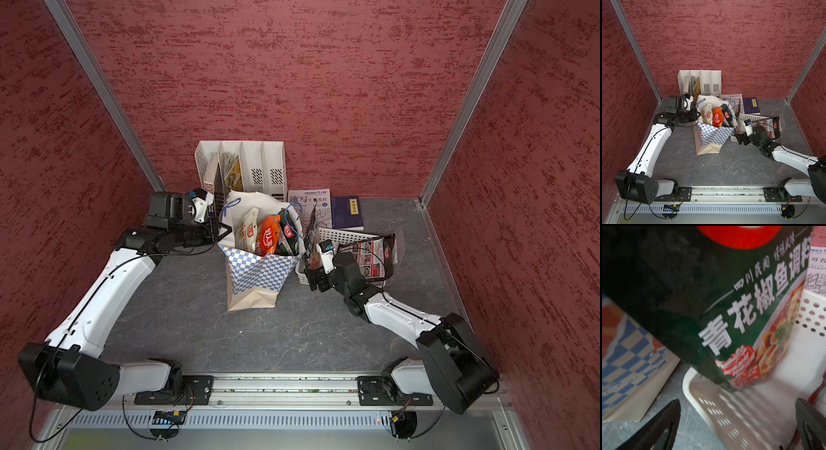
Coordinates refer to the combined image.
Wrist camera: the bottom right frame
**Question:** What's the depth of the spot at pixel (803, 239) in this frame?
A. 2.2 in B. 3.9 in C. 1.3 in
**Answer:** B.

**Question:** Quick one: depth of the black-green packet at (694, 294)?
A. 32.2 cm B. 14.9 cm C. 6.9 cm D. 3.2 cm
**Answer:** C.

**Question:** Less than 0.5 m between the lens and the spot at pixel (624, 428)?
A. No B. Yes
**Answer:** B.

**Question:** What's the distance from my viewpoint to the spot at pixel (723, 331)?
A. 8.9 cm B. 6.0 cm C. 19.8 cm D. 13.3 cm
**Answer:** A.

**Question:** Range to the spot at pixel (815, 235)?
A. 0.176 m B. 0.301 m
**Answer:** B.

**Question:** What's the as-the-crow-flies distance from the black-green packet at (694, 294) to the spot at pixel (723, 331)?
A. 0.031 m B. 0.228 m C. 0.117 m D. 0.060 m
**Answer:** A.

